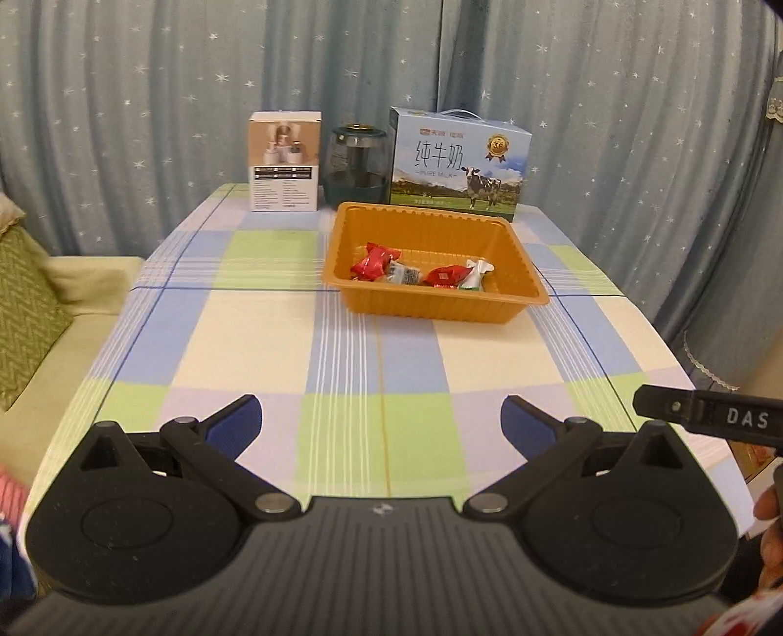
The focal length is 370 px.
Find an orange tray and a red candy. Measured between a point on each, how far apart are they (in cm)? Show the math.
Orange tray: at (433, 239), depth ≈ 57.6 cm
Red candy: at (441, 277), depth ≈ 49.6 cm
Offset across the image ≈ 6.8 cm
Depth offset = 57.6 - 49.6 = 8.0 cm
Distance = sqrt(offset across the image^2 + depth offset^2) = sqrt(6.8^2 + 8.0^2) = 10.5 cm
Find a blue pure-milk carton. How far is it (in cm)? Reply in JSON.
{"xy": [452, 162], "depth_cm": 66.0}
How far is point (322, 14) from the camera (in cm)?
61.8
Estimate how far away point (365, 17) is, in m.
0.672
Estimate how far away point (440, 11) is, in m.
0.584
